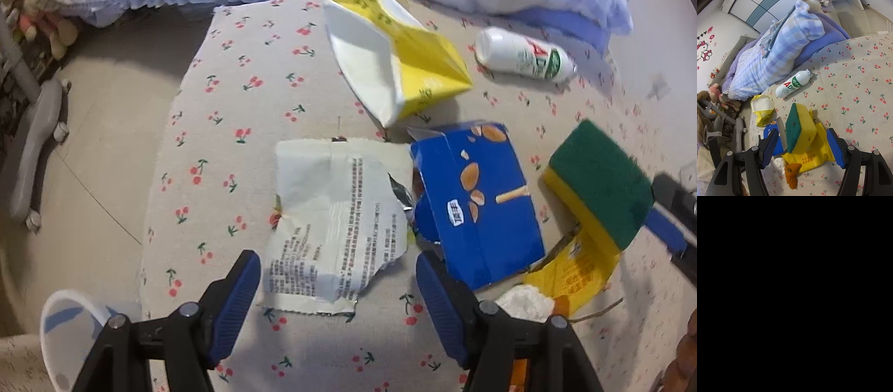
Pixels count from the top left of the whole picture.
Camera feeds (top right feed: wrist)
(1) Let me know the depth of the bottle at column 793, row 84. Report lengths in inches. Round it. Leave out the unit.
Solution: 9
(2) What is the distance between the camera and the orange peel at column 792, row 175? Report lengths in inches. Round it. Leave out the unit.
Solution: 6
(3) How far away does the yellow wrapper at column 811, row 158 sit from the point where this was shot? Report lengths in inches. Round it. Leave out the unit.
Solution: 6
